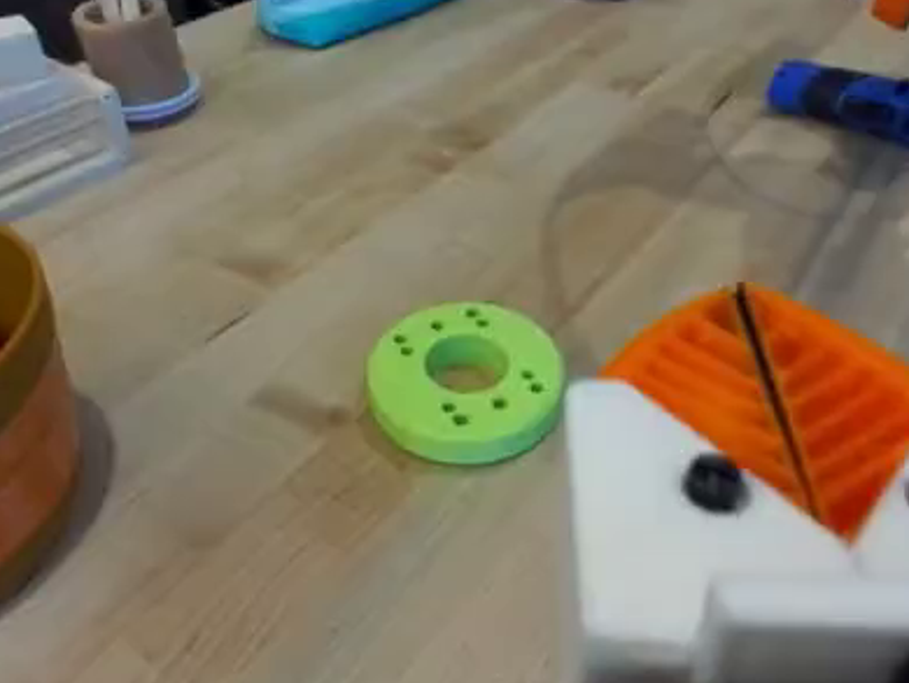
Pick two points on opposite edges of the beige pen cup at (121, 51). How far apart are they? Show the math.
Real size ~ 5.6 cm
Opposite edges: (88, 61), (176, 37)
Apparent size = sqrt((176 - 88)**2 + (61 - 37)**2) = 91 px
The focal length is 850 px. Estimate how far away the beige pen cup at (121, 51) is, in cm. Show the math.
Depth = focal length * real size / apparent size = 850 * 5.6 / 91 = 52.3 cm
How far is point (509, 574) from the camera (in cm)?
32.0
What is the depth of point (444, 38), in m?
0.712
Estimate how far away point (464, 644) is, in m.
0.298
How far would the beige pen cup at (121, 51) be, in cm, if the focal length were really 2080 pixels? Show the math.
Depth = focal length * real size / apparent size = 2080 * 5.6 / 91 = 128.0 cm
